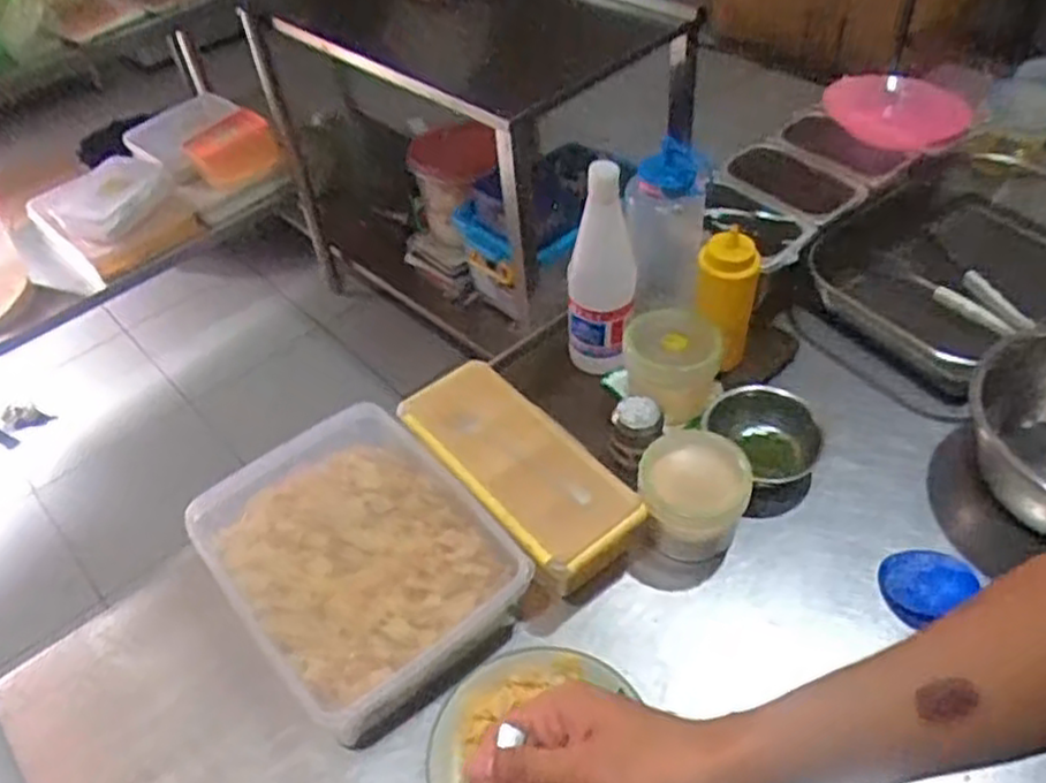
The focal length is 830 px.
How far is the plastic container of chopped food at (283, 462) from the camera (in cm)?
78.6
